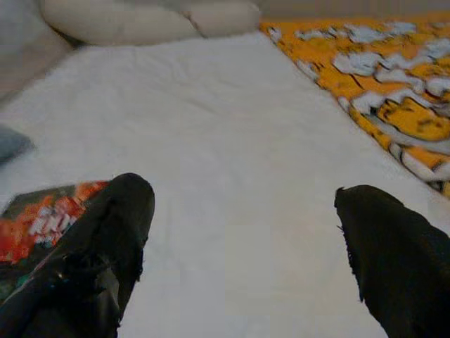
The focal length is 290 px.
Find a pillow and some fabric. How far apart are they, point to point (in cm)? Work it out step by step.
Pillow: at (216, 19), depth ≈ 103.0 cm
Fabric: at (384, 70), depth ≈ 68.2 cm
Difference in the image plane ≈ 51.4 cm
Depth difference = 103.0 - 68.2 = 34.8 cm
Distance = sqrt(difference in the image plane^2 + depth difference^2) = sqrt(51.4^2 + 34.8^2) = 62.1 cm
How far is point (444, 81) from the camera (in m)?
0.609
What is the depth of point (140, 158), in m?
0.458
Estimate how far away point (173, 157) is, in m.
0.459
